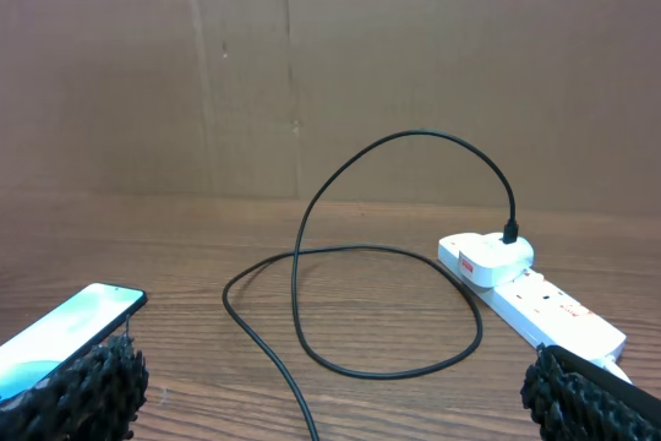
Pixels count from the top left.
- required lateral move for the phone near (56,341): left
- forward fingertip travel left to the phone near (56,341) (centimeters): 20
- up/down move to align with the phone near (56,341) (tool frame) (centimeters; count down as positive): 18
